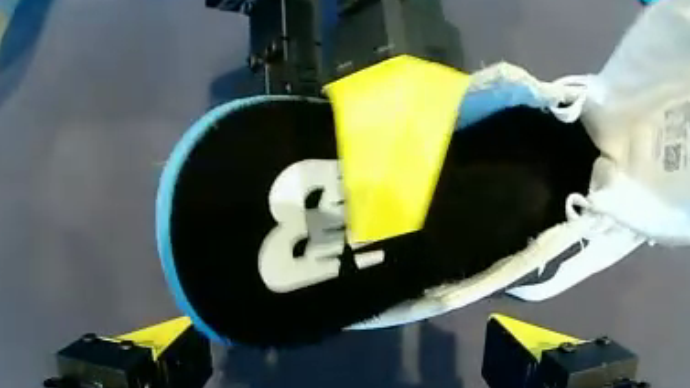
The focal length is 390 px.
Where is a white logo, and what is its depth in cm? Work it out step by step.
Pixel: (299, 253)
Opposite edges: (301, 161), (301, 286)
Span in the image = 286 − 161 = 125 px
True span ≈ 2.7 cm
Depth = focal length × true span / span in the image = 390 × 2.7 / 125 = 8.4 cm
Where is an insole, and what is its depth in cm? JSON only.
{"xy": [231, 242], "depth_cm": 7.1}
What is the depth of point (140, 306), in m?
0.199
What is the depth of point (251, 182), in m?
0.075
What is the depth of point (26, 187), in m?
0.215
